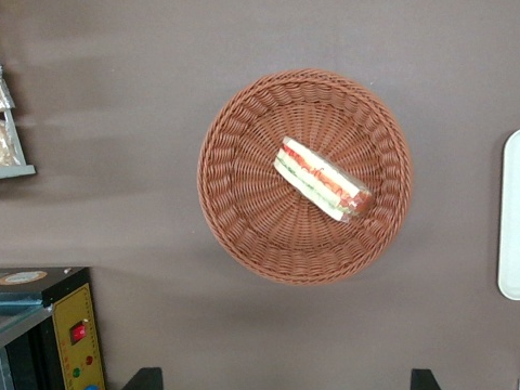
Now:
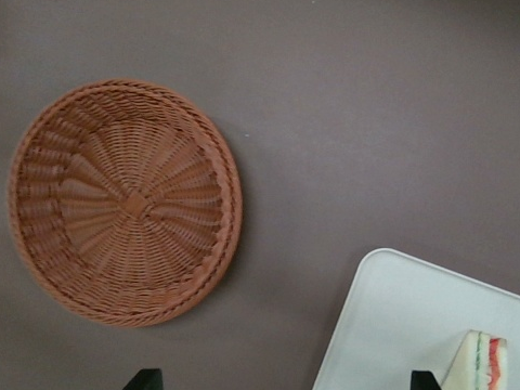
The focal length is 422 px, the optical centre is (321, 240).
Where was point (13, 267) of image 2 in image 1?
[217, 275]
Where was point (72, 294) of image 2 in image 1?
[288, 271]
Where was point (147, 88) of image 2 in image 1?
[290, 75]
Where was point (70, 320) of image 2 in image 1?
[282, 296]
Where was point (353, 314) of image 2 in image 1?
[511, 193]
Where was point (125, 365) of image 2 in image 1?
[340, 312]
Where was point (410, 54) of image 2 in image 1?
out of view
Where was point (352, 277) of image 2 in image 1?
[499, 164]
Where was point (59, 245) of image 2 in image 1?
[254, 240]
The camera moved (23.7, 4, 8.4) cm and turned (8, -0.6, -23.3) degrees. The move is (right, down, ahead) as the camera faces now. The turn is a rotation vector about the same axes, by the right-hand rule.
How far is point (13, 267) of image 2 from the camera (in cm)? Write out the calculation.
Same point in image 1: (217, 275)
Lens distortion: small
Corrected for the turn = (217, 275) rotated by (-8, 0.6, 23.3) degrees = (203, 289)
Parallax in x = 203 - 13 = 190 px
Pixels from centre = 203 - 321 = -118 px
Depth = (focal length * move right - pixels from centre * move ahead) / parallax = (422 * 23.7 - (-118) * 8.4) / 190 = (10001.4 - (-991.2)) / 190 = 10992.6 / 190 = 57.9 cm
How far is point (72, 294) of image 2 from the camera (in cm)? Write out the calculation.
Same point in image 1: (288, 271)
Lens distortion: small
Corrected for the turn = (288, 271) rotated by (-8, 0.6, 23.3) degrees = (270, 314)
Parallax in x = 270 - 72 = 198 px
Pixels from centre = 270 - 321 = -51 px
Depth = (focal length * move right - pixels from centre * move ahead) / parallax = (422 * 23.7 - (-51) * 8.4) / 198 = (10001.4 - (-428.4)) / 198 = 10429.8 / 198 = 52.7 cm
